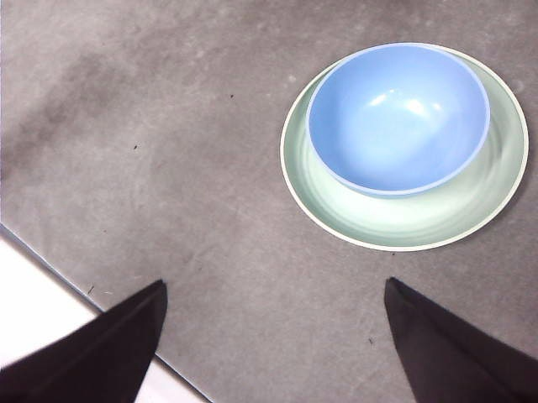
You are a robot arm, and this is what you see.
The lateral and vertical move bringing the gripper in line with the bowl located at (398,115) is 11.6 cm to the right and 1.7 cm up.
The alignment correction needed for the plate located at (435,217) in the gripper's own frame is 13.1 cm to the right and 5.5 cm down.
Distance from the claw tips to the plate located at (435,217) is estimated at 23.1 cm.
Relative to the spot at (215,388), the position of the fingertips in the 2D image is higher.
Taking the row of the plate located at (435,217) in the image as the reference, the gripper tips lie below it.
